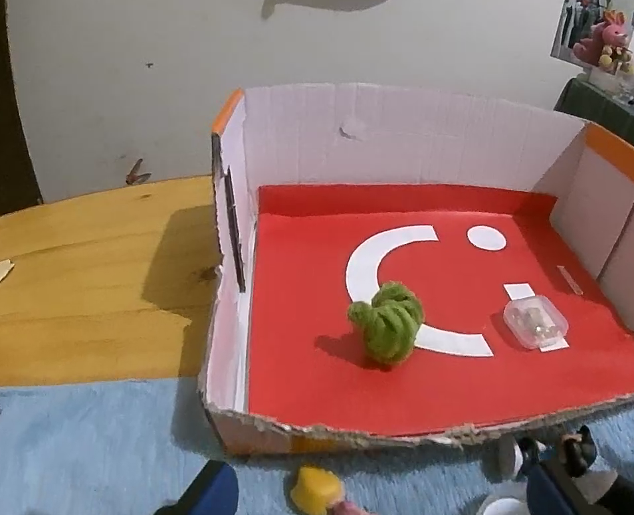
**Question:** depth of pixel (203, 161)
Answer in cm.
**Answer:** approximately 132.5 cm

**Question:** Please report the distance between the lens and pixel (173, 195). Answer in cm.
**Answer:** approximately 39.2 cm

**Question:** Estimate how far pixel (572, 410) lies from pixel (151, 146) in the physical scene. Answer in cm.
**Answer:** approximately 140.6 cm

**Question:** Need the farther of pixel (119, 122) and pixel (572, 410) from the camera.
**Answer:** pixel (119, 122)

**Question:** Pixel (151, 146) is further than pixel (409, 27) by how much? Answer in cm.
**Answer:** approximately 21.4 cm

